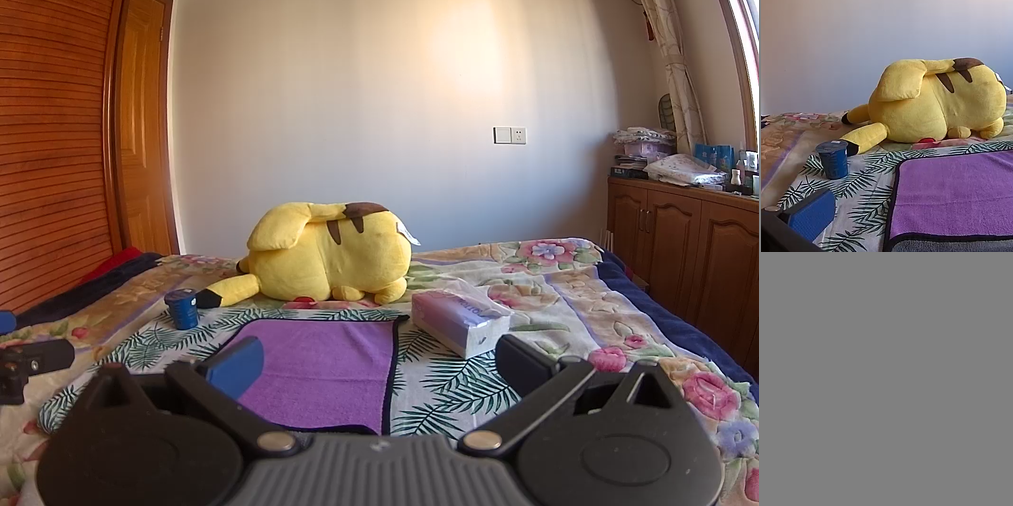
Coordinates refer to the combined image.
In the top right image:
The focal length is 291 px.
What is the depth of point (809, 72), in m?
1.729
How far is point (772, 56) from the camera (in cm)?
167.7
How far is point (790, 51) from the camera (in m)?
1.676
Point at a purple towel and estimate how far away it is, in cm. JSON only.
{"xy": [966, 193], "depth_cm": 48.4}
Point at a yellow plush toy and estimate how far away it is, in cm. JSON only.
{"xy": [939, 103], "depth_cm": 77.0}
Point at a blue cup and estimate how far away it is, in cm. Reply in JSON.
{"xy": [834, 159], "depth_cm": 54.9}
